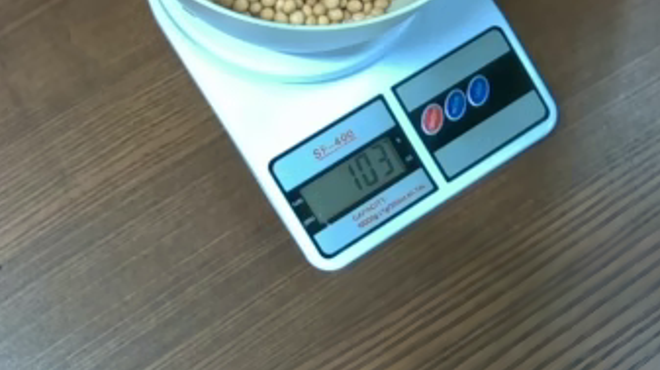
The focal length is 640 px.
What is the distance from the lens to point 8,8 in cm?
32.9

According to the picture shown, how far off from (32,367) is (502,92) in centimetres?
27.0

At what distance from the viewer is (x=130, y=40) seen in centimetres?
33.3

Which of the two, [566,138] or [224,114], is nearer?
[224,114]

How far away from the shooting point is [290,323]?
317 mm

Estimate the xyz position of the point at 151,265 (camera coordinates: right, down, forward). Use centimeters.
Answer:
(-8.9, 4.0, 31.5)

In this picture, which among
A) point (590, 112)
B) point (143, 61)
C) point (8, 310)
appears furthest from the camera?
point (590, 112)

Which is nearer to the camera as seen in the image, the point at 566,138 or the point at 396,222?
the point at 396,222

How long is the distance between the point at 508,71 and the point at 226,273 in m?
0.177

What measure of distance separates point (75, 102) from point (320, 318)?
6.53 inches

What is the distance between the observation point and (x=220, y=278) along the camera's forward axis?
1.040 ft

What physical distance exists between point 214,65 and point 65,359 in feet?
0.523

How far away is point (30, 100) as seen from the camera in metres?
0.322

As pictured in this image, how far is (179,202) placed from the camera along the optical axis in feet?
1.054

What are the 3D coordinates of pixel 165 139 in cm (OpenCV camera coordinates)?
(-8.4, -2.3, 32.6)

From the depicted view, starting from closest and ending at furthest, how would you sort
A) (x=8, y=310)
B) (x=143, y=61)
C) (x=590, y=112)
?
(x=8, y=310)
(x=143, y=61)
(x=590, y=112)

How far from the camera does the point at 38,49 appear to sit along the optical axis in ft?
1.072

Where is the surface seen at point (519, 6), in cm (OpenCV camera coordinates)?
(10.6, -10.0, 36.0)

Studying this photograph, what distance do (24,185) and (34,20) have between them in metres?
0.086

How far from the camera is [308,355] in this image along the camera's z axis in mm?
316

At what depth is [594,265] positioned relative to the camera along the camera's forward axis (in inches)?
13.39

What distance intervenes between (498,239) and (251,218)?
13.0 cm
